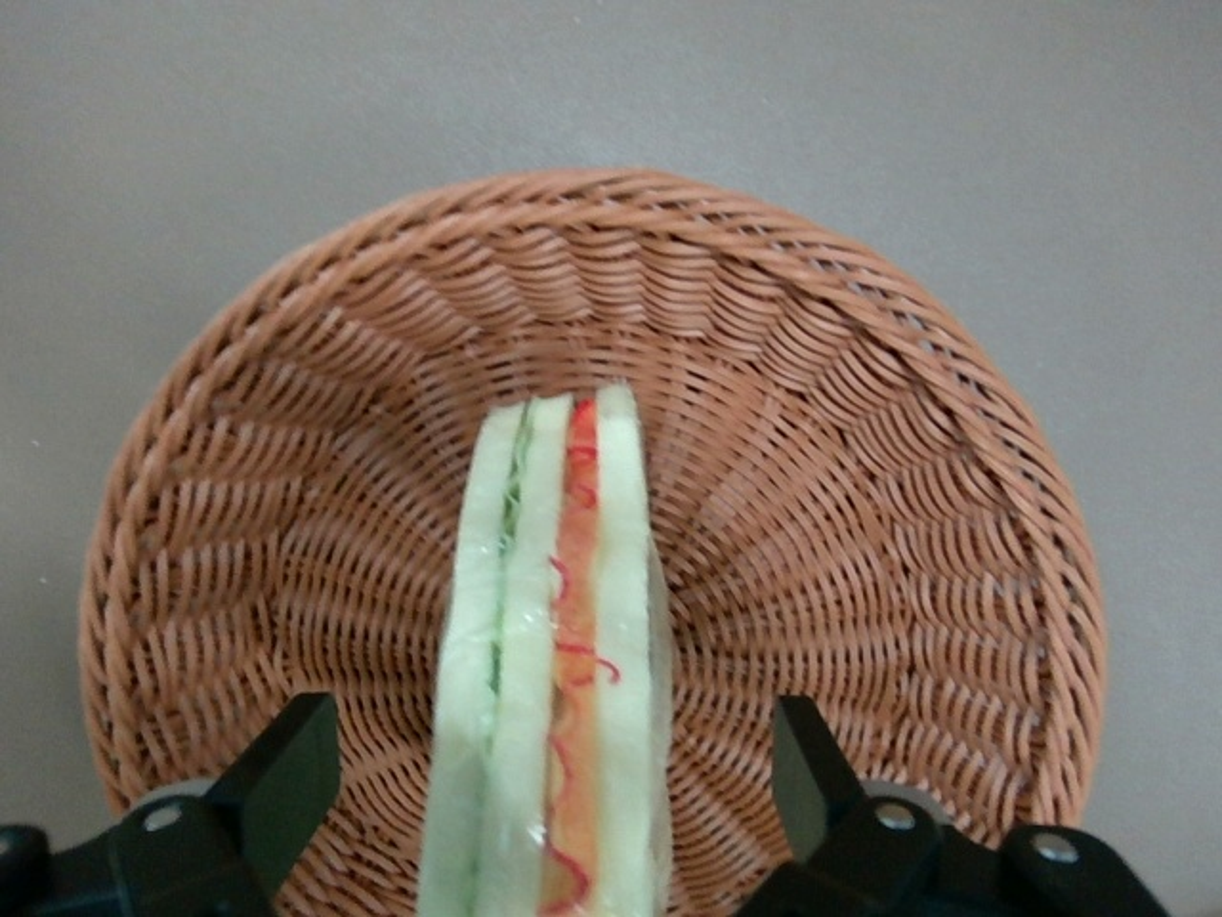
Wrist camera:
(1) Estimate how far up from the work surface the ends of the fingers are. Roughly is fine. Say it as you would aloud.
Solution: four inches
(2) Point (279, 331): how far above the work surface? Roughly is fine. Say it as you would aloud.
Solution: two inches
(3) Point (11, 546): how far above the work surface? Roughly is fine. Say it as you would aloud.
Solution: zero inches
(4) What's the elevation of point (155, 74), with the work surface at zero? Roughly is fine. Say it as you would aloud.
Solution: zero inches
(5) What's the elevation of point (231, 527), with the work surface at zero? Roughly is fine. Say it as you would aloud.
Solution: one inch
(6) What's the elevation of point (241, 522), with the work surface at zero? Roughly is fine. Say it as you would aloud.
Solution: one inch
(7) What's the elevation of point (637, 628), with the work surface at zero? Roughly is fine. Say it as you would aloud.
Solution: three inches
